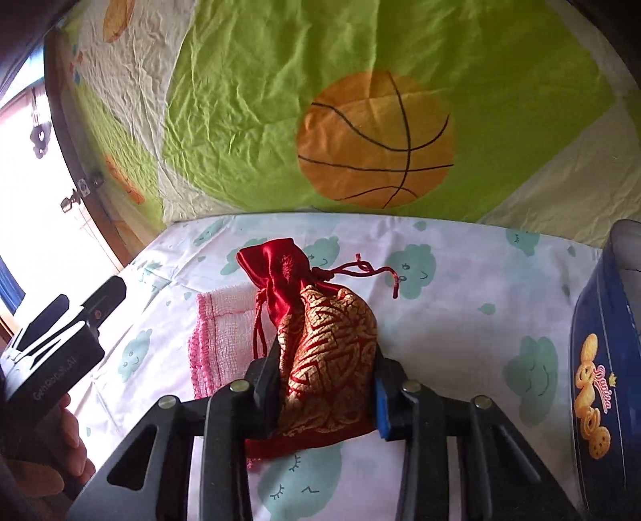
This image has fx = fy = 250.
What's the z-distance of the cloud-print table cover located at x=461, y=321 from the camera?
15.2 cm.
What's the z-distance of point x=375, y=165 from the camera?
20.7 cm.
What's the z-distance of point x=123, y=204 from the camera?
52.4 cm.
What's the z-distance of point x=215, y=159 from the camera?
25.8 cm.
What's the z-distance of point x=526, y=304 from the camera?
14.1 cm.
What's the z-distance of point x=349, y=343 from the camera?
9.2 cm.
